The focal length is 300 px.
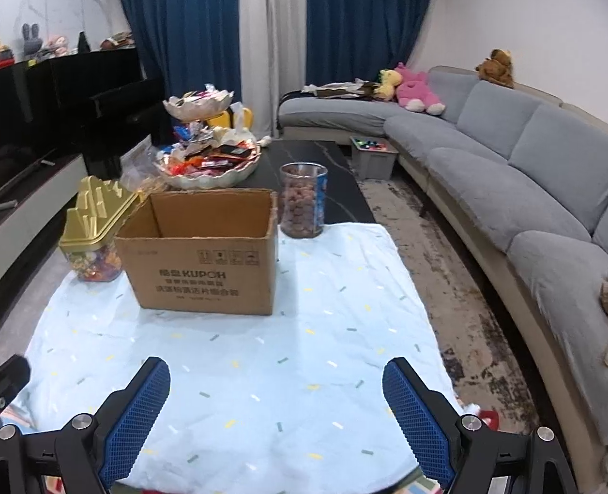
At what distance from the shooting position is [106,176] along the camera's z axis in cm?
190.7

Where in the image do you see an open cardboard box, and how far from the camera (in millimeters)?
[204, 261], 392 millimeters

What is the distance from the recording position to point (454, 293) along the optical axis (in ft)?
3.590

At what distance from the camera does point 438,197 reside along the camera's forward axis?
1349 millimetres

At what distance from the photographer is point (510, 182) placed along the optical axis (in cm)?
100.6

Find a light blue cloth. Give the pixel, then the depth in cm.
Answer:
(243, 377), 37.2 cm

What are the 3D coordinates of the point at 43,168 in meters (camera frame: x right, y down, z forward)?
(-1.620, -0.560, 1.306)

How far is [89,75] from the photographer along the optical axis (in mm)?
1536

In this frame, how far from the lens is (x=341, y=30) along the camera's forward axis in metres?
2.204

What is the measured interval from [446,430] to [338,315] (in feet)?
1.332

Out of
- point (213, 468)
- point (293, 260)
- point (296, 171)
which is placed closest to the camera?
point (213, 468)

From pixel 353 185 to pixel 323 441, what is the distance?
2.396 ft

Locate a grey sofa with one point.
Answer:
(538, 194)

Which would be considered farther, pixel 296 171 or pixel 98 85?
pixel 98 85

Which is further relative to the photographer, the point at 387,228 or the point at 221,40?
the point at 221,40

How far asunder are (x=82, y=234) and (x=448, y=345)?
107.8 centimetres

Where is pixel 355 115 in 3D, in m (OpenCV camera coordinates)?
(0.375, -0.930, 1.946)

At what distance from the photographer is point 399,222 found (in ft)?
4.939

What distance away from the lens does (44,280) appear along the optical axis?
3.511 feet

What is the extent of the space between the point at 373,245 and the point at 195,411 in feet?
1.536

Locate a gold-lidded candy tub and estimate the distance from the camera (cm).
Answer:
(95, 237), 45.8 cm
